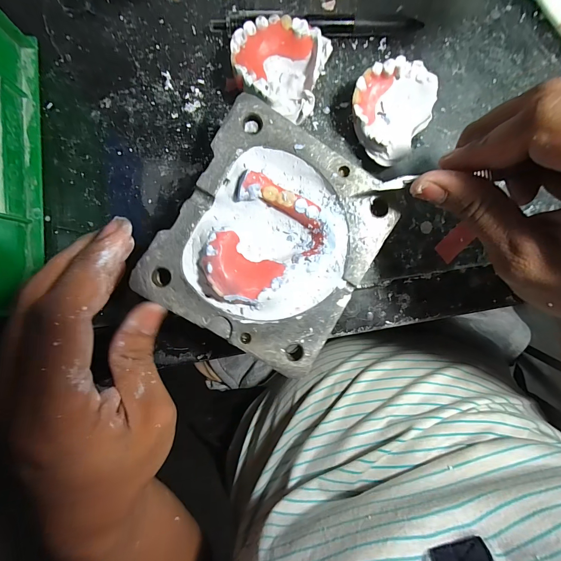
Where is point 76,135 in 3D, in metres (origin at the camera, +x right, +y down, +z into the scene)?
(-0.133, -0.095, 0.199)

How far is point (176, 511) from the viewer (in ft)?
0.828

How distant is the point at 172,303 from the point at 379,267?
147mm

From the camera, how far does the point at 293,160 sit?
178mm

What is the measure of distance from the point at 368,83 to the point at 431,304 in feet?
0.533

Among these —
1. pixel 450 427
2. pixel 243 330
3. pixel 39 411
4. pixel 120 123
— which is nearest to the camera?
pixel 39 411

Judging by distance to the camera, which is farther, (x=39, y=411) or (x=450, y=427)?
(x=450, y=427)

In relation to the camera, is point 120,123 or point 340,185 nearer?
point 340,185

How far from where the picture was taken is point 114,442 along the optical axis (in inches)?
5.52

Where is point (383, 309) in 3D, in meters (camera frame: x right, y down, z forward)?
(0.078, 0.022, 0.230)

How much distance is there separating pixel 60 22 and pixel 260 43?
0.418 feet

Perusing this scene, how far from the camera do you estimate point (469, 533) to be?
0.181 metres

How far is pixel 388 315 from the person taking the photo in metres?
0.231

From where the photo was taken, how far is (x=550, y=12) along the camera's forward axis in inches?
8.67

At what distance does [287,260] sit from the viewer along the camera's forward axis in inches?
7.18

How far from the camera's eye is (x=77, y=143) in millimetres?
200

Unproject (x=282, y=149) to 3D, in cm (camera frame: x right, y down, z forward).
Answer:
(0.1, -7.5, 17.5)

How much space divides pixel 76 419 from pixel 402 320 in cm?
20.9

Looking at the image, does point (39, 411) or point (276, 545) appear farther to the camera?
point (276, 545)

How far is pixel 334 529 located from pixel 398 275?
0.595 feet

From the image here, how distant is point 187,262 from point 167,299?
0.024 meters

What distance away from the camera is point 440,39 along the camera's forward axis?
0.726 feet

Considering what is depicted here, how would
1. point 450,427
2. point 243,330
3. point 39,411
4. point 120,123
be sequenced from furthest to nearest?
point 450,427 → point 120,123 → point 243,330 → point 39,411
